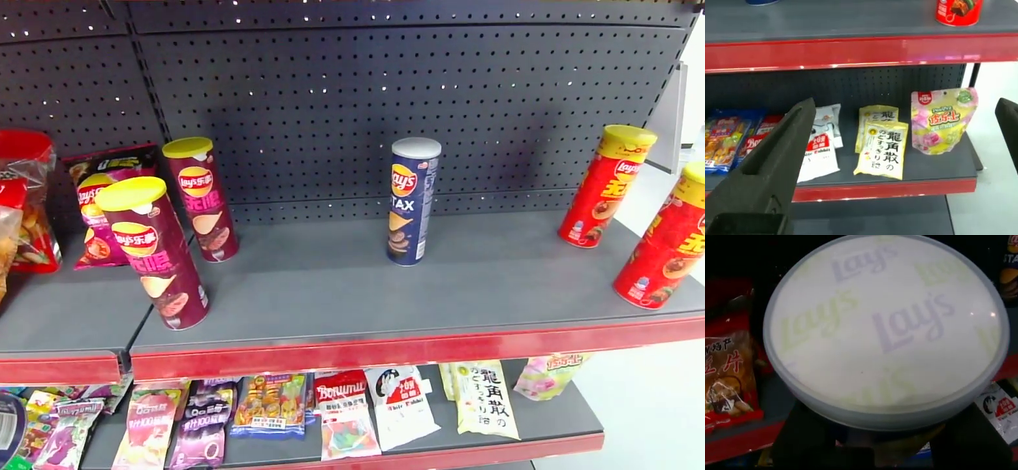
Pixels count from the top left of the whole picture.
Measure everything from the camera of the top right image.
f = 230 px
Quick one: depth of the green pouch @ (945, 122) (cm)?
60.2 centimeters

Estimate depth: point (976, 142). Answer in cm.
126.6 centimeters

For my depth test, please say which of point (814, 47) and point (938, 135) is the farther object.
point (938, 135)

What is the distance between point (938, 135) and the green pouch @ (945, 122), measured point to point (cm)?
4.6 centimeters

